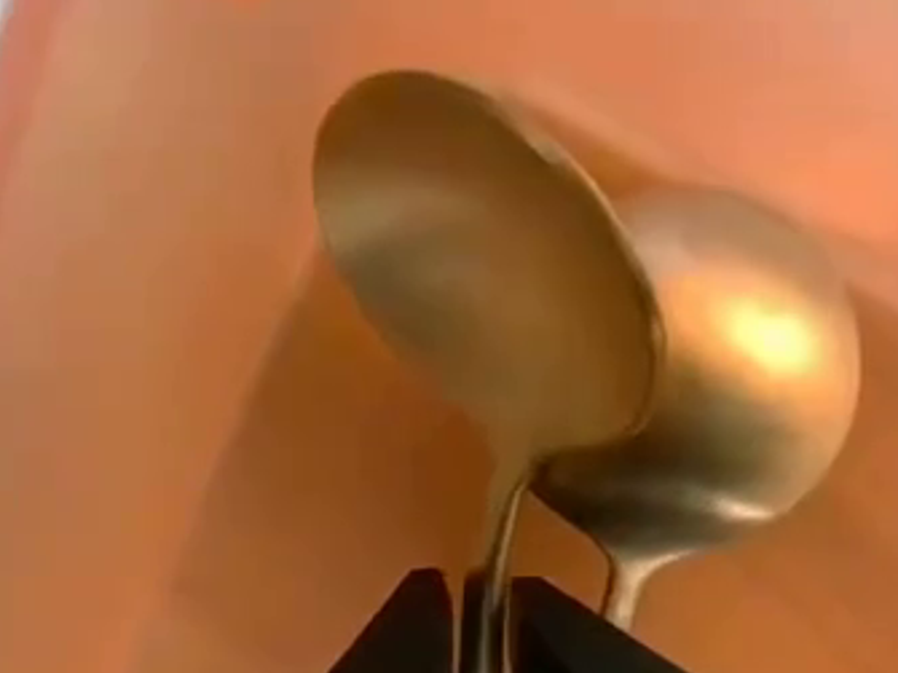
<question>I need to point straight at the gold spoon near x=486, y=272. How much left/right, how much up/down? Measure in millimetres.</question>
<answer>3 mm left, then 42 mm up</answer>
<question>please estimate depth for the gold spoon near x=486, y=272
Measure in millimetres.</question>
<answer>92 mm</answer>
